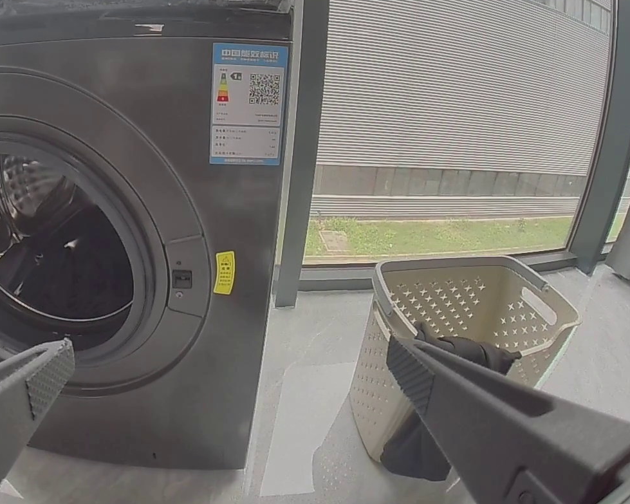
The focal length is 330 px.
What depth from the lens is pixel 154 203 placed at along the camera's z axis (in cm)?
29.9

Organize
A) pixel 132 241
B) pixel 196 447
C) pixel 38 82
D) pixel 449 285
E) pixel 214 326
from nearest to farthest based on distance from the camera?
pixel 38 82 < pixel 132 241 < pixel 214 326 < pixel 196 447 < pixel 449 285

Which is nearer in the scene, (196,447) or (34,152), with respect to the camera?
(34,152)

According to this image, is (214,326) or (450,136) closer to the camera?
(214,326)

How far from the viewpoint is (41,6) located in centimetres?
16.3

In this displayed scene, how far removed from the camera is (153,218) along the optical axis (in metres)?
0.309

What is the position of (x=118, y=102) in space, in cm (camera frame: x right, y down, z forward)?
(-16.7, -12.6, 23.5)

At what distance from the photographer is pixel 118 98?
232mm

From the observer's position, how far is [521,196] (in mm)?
1312

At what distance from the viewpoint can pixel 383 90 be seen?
930mm

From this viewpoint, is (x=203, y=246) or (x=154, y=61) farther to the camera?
(x=203, y=246)

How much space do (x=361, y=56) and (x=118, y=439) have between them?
1.060 meters

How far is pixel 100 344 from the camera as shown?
0.380 metres

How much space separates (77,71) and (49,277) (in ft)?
1.298

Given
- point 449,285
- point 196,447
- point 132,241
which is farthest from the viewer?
point 449,285

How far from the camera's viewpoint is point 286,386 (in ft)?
2.659

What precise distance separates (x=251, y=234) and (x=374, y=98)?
2.552 feet

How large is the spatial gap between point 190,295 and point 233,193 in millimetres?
134

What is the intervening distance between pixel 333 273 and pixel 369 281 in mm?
130

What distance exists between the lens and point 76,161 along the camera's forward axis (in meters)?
0.254

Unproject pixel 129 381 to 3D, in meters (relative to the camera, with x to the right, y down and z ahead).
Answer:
(-0.243, 0.192, 0.415)

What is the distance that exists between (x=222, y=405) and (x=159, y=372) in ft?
0.362

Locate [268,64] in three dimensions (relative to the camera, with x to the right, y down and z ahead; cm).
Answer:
(-3.4, -15.9, 25.5)
